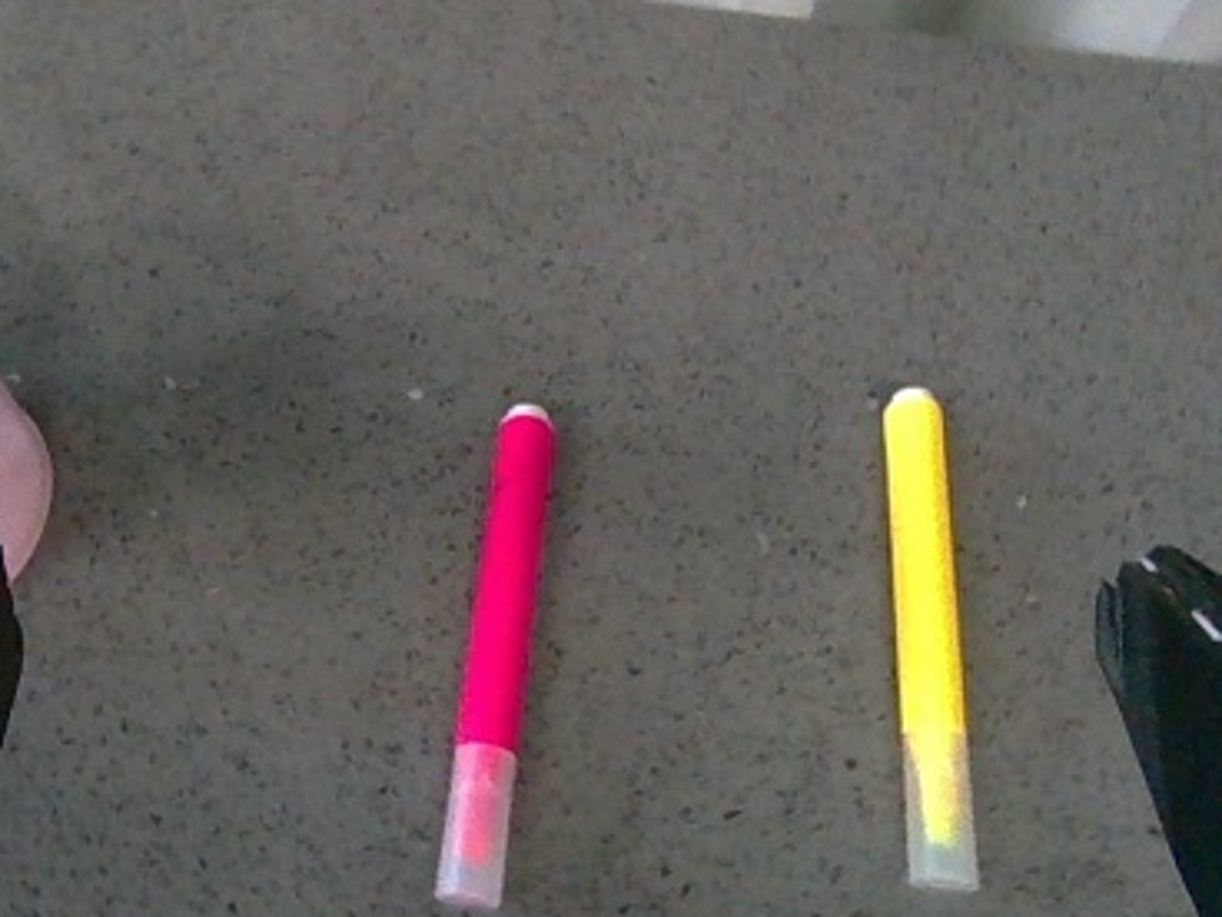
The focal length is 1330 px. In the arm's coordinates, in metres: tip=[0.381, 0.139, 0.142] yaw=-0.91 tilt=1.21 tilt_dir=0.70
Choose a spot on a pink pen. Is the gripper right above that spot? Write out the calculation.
Pink pen: at (489, 702)
Going straight down, the gripper lands: below the image
Error right in the image ~ -0.010 m
Error up in the image ~ 0.080 m
Image right, in the arm's axes = (cos(yaw), sin(yaw)) = (cos(-0.91), sin(-0.91)) = (0.614, -0.790)
Image up, in the arm's axes = (-sin(yaw), cos(yaw)) = (0.790, 0.614)
Move = error right * image right + error up * image up = -0.010 * (0.614, -0.790) + 0.080 * (0.790, 0.614) = (0.057, 0.057) m
Goal = tip + move = (0.381, 0.139) + (0.057, 0.057) = (0.438, 0.196) m
Length of the move = sqrt(0.057**2 + 0.057**2) = 0.081 m
Lined up (within 0.02 m)? 0.081 >= 0.02, so no
